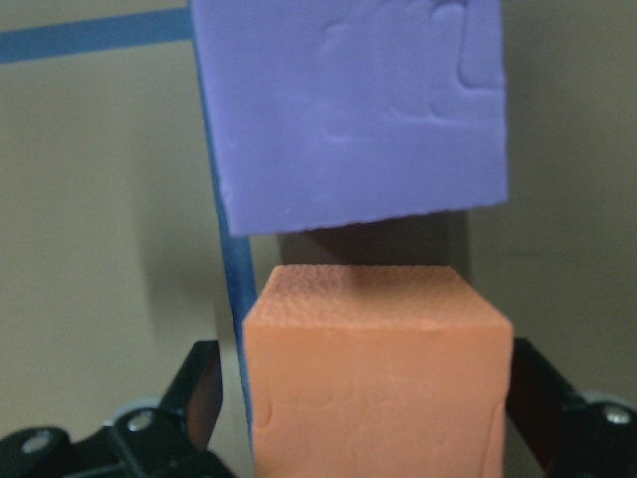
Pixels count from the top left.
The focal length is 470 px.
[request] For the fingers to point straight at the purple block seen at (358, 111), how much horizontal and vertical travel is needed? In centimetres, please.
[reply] 0.4 centimetres left and 7.6 centimetres up
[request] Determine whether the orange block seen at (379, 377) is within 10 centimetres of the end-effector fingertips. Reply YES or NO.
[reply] YES
